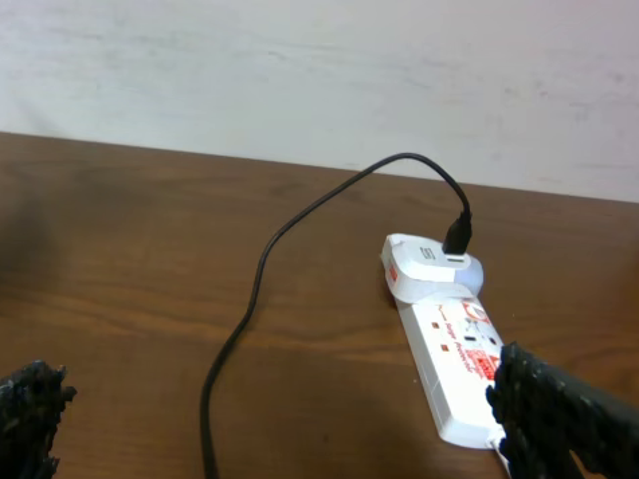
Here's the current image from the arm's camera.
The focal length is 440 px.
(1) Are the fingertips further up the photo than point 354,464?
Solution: yes
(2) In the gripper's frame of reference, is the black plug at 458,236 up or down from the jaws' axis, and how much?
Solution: down 3.1 in
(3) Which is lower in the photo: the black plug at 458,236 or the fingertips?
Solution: the fingertips
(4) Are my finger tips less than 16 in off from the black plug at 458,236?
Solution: yes
